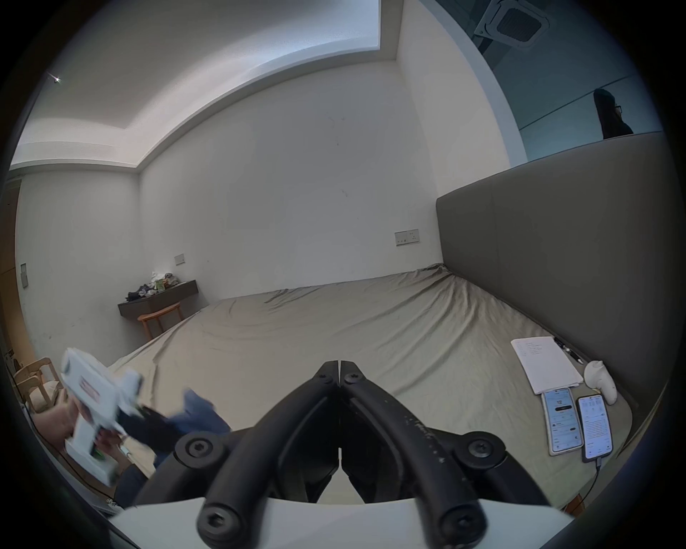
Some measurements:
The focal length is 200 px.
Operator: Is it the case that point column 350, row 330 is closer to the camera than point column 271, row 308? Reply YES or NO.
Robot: YES
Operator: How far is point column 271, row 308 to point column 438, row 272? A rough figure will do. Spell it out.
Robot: one hundred twelve centimetres
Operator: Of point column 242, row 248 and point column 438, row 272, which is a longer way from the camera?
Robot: point column 242, row 248
